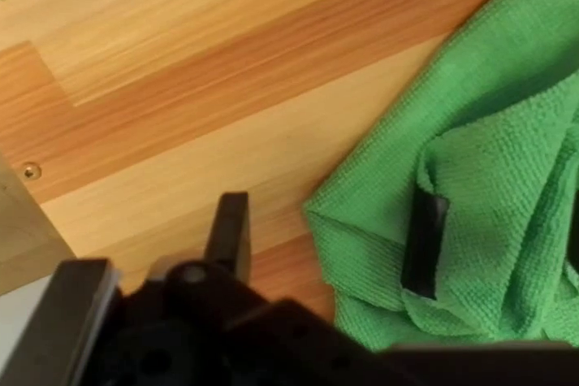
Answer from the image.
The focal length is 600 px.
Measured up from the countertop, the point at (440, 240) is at 24 mm.
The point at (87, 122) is 0 mm above the countertop.
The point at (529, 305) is 41 mm above the countertop.
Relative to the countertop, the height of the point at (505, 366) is 153 mm.
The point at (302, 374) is 157 mm above the countertop.
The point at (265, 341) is 150 mm above the countertop.
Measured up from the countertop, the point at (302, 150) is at 0 mm.
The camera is 218 mm above the countertop.
